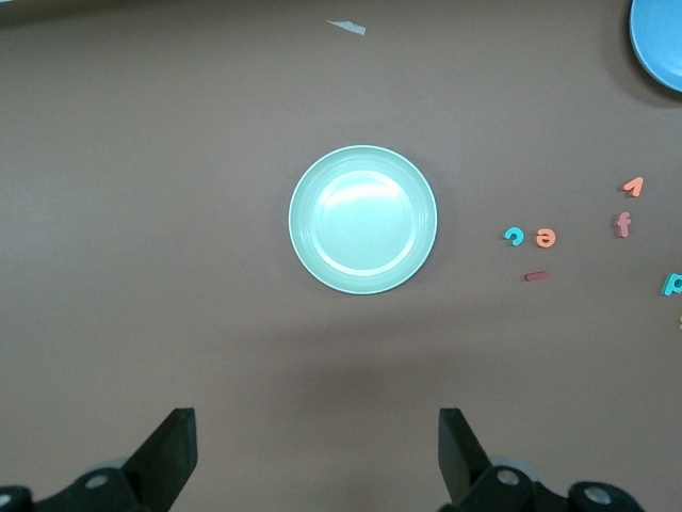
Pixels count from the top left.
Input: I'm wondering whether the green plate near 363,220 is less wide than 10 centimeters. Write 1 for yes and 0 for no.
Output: 0
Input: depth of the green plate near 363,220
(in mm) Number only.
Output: 566
